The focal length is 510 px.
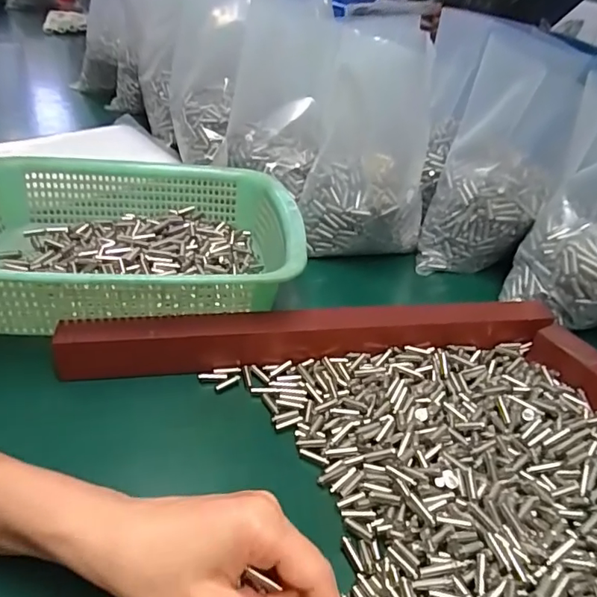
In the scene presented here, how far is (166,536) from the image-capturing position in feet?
0.733

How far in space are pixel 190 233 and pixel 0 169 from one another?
0.190 metres

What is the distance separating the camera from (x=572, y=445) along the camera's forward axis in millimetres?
349

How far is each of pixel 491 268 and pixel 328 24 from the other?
30.8 centimetres

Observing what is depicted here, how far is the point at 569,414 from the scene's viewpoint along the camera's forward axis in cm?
37.0

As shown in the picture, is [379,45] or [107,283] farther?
[379,45]

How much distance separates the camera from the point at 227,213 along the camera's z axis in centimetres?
55.2

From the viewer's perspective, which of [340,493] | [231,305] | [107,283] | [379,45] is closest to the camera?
[340,493]

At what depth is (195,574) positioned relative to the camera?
218mm

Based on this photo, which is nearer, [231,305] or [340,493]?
[340,493]

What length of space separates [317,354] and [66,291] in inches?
7.66

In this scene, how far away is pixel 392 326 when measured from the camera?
0.408m

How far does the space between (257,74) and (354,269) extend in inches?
10.26

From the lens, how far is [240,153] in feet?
1.871

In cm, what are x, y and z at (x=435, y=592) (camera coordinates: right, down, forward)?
(6.9, 14.9, 25.7)

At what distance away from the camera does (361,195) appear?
506 millimetres

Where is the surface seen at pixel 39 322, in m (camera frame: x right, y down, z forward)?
(-0.192, 0.017, 0.377)

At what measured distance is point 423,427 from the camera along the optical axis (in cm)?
35.4

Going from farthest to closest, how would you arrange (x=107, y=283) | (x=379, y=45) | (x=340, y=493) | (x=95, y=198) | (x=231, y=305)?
(x=95, y=198) → (x=379, y=45) → (x=231, y=305) → (x=107, y=283) → (x=340, y=493)

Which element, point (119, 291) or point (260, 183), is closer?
point (119, 291)

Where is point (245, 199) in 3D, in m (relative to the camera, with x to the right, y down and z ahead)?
(-0.057, -0.106, 0.544)

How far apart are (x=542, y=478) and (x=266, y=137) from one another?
450mm

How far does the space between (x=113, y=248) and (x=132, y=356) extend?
0.414 feet
